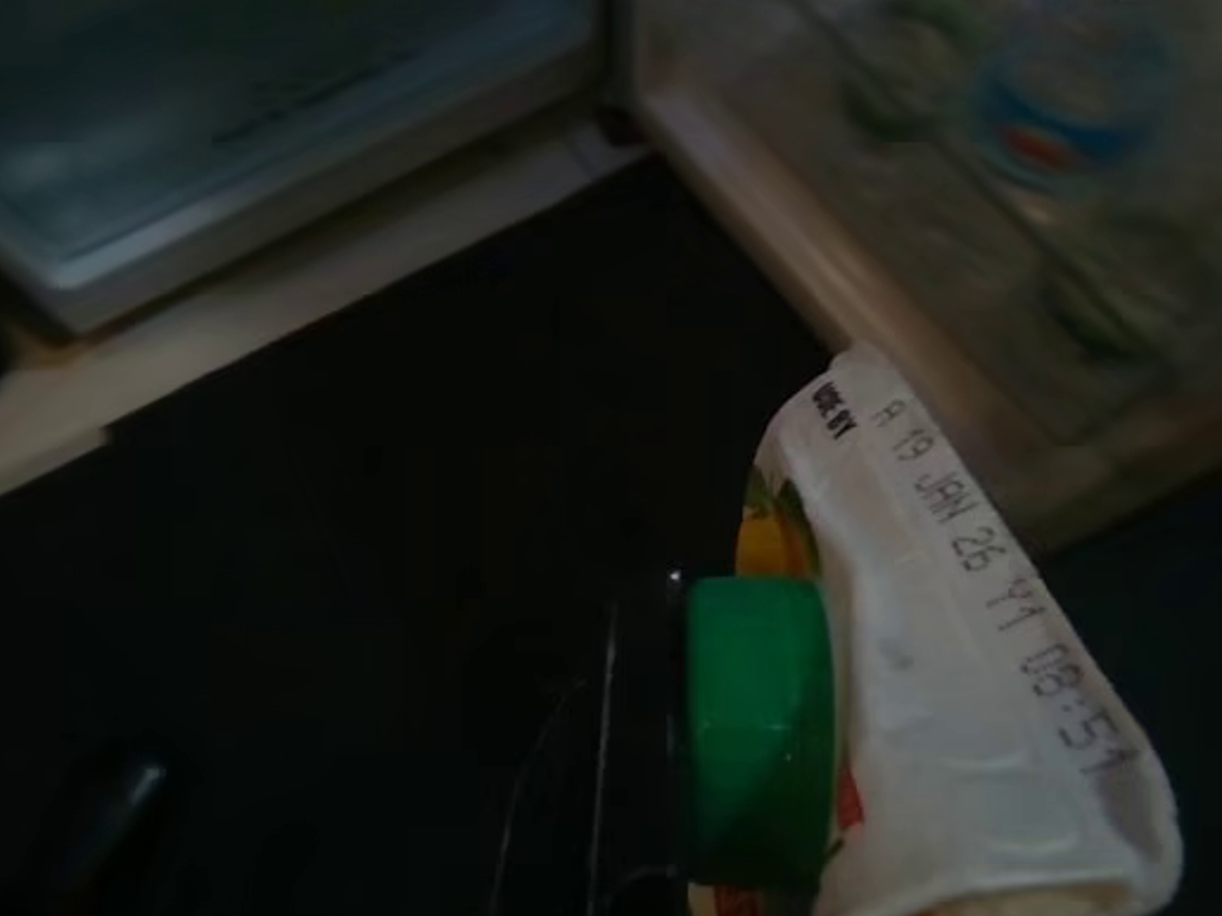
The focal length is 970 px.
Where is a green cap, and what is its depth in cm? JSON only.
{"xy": [758, 639], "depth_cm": 8.7}
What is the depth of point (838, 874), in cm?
7.2
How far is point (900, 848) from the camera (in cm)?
6.8
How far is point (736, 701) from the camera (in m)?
0.083
